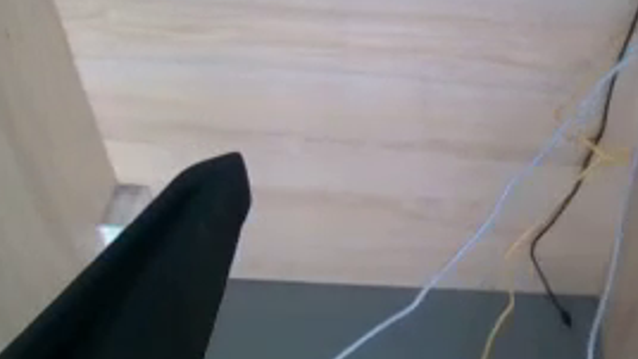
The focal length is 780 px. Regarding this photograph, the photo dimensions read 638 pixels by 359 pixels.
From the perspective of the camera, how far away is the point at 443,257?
1311 millimetres

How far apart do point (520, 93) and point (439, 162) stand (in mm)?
170

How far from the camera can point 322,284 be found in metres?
1.38

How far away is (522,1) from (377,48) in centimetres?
19.6

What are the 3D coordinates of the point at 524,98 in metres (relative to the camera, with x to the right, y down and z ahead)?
(0.273, -0.105, 1.061)

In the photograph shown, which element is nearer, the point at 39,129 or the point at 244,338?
the point at 39,129

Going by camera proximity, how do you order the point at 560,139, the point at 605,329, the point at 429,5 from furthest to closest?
the point at 605,329
the point at 560,139
the point at 429,5

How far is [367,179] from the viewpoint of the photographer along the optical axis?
1212 millimetres

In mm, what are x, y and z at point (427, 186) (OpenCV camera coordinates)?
(161, 16, 1205)

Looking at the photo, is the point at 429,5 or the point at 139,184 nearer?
the point at 429,5

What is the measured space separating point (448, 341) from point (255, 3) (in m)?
0.60

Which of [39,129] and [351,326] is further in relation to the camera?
[351,326]

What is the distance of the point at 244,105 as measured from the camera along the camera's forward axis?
1.15m

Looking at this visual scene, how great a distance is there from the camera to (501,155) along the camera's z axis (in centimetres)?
113.7

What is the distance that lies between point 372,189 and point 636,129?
398 millimetres

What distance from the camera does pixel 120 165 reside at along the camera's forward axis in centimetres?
127.3

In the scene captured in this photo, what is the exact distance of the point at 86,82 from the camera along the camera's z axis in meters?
1.17

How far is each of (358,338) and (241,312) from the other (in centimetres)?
19.8

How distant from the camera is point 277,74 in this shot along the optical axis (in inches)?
43.53

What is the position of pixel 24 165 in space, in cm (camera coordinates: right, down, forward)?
(-33.1, -1.2, 104.1)

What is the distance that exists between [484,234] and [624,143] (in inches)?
10.92

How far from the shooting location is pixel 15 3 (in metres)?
1.01

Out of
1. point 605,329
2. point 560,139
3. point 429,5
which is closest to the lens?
point 429,5
